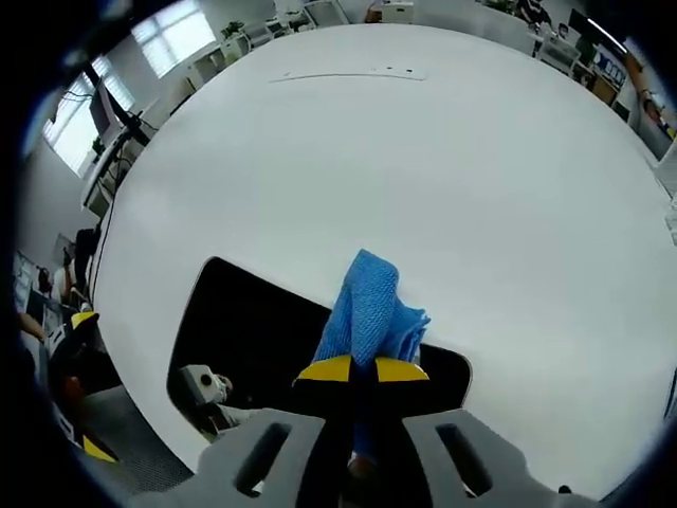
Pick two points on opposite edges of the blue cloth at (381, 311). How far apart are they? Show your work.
Real span ≈ 5.0 cm
Edges: (360, 366), (397, 272)
Apparent span = √((397 - 360)² + (366 - 272)²) = 101 px
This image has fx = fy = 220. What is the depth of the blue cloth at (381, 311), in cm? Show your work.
Depth = focal length · real span / apparent span = 220 · 5.0 / 101 = 10.9 cm
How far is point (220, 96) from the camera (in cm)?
37.3
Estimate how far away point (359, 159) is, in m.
0.204
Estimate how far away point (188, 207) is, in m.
0.223
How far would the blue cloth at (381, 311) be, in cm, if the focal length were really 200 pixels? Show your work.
Depth = focal length · real span / apparent span = 200 · 5.0 / 101 = 9.9 cm
